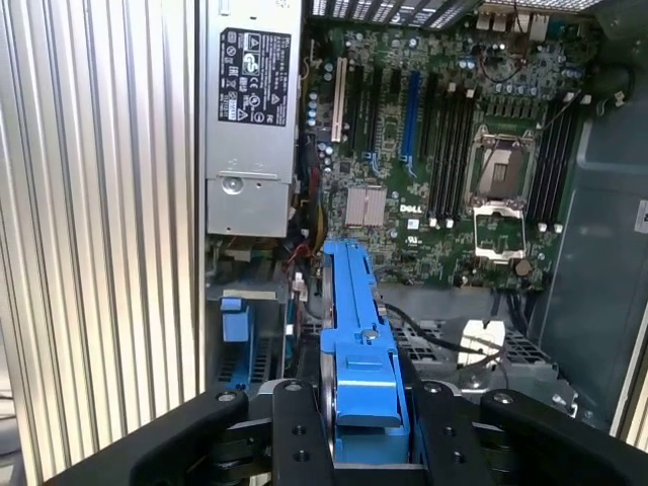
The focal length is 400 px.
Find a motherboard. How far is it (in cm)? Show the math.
Pixel: (443, 132)
Endpoints: (445, 286), (451, 32)
Size in the image = √((451 − 445)² + (286 − 32)²) = 254 px
Actual size ≈ 29.0 cm
Depth = focal length × actual size ÷ size in the image = 400 × 29.0 ÷ 254 = 45.7 cm
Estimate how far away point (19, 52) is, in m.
0.428
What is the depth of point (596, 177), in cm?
44.2
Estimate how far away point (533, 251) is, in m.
0.497
